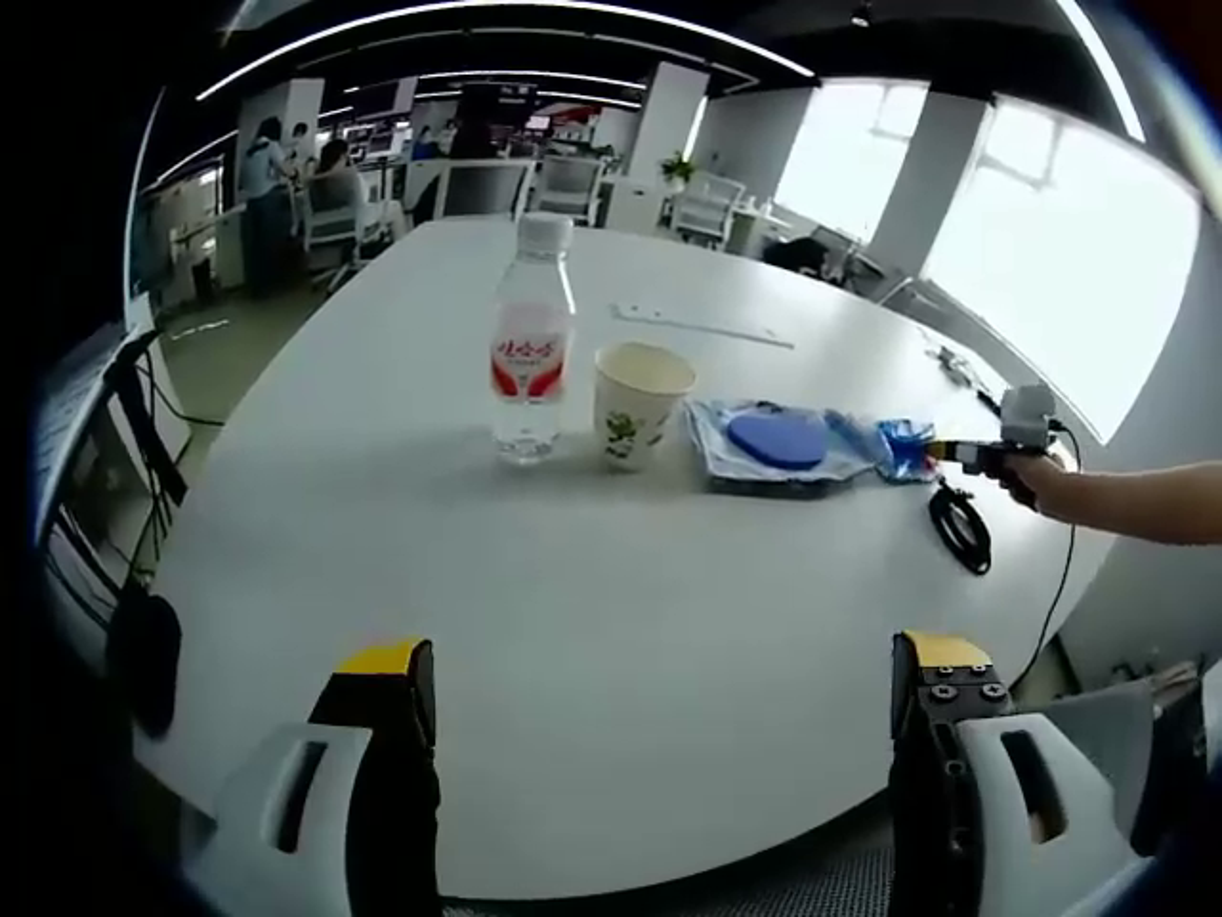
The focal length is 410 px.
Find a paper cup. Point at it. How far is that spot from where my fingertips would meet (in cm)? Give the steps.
Where the fingertips would meet: at (642, 627), depth ≈ 12.4 cm
Paper cup: at (646, 400), depth ≈ 26.3 cm
Ahead = object depth - fingertip depth = 26.3 - 12.4 = 13.9 cm
Right of the fingertips ≈ 0.0 cm
Down from the fingertips ≈ -9.7 cm
Distance = sqrt(ahead^2 + right^2 + down^2) = sqrt(13.9^2 + 0.0^2 + (-9.7)^2) = 16.9 cm
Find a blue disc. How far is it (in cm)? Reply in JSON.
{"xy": [783, 440], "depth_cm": 37.5}
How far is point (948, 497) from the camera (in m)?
0.391
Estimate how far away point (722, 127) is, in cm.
414.8
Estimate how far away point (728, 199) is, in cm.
272.6
